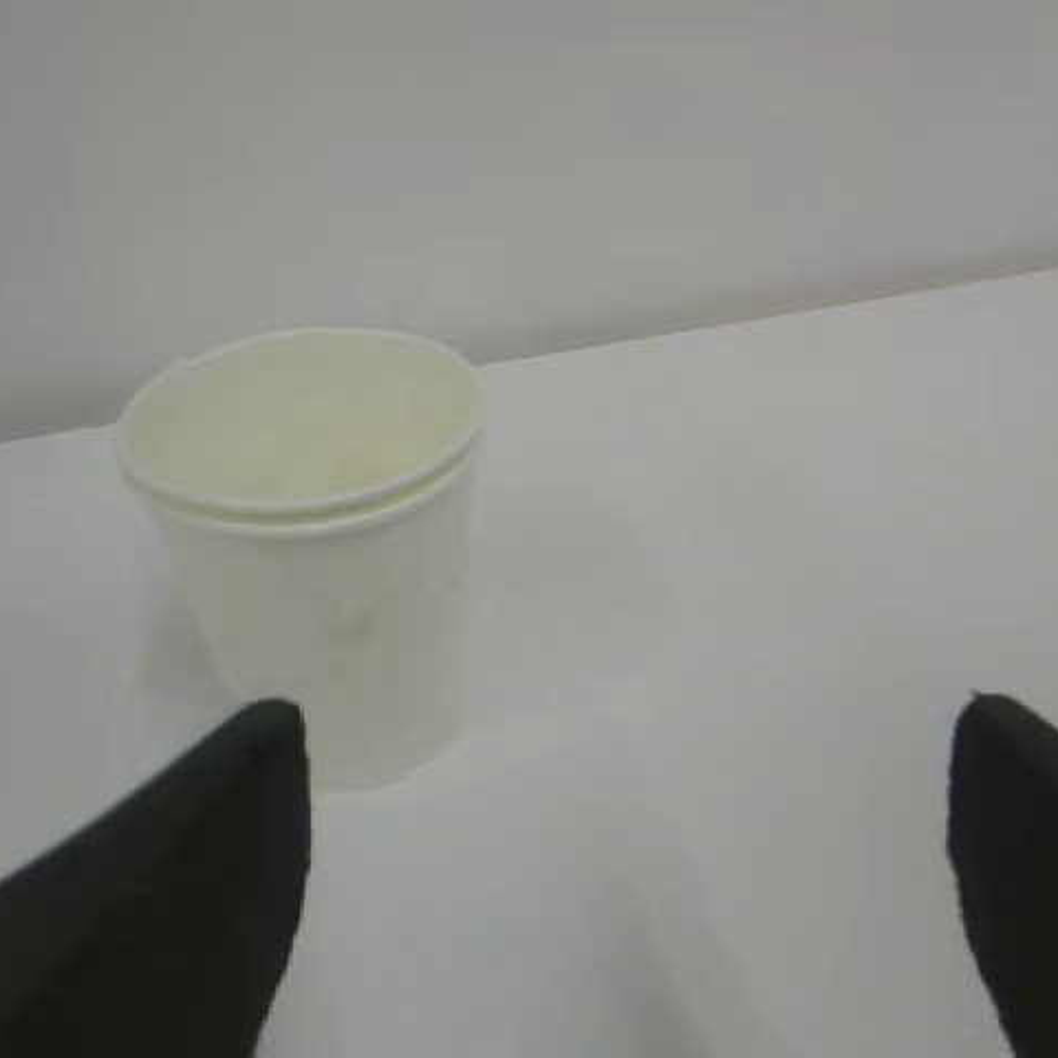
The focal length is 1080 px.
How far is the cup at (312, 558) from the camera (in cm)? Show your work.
Actual span ≈ 5.8 cm
Edges: (170, 551), (465, 566)
Span in the image = √((465 − 170)² + (566 − 551)²) = 295 px
Distance from the camera = focal length × actual span ÷ span in the image = 1080 × 5.8 ÷ 295 = 21.2 cm
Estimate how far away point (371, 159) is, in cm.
38.8
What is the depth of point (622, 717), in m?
0.269
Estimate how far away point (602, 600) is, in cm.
30.7
